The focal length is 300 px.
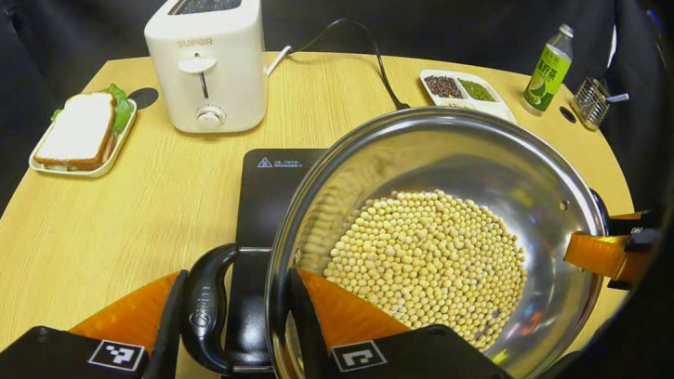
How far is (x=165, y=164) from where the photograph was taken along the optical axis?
0.938ft

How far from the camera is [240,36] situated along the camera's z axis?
0.732 ft

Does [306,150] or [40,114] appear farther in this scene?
[40,114]

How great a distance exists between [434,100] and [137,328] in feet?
1.477

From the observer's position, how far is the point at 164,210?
0.255 metres

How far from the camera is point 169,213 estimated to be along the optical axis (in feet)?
0.838

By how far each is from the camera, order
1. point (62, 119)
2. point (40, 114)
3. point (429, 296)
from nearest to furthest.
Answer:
1. point (429, 296)
2. point (62, 119)
3. point (40, 114)

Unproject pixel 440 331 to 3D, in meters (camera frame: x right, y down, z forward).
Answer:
(0.040, 0.057, 0.090)

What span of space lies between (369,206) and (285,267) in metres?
0.114

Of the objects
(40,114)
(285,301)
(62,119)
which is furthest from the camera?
(40,114)

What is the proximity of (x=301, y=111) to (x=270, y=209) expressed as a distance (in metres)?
0.200

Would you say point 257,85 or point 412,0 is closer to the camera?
point 257,85

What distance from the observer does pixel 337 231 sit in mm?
215

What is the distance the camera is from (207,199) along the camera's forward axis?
0.275 m

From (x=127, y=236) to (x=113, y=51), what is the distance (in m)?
0.471

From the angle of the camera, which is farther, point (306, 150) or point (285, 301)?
point (306, 150)

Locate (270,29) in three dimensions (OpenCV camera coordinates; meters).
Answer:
(-0.110, -0.345, 0.479)

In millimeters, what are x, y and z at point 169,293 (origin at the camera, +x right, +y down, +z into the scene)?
(-69, 56, 111)

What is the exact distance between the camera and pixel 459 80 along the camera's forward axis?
470mm

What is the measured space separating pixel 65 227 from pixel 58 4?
1.669ft

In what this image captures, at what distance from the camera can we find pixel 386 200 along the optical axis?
0.793 feet

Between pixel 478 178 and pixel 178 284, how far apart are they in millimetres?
240

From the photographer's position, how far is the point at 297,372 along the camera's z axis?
10.7 centimetres
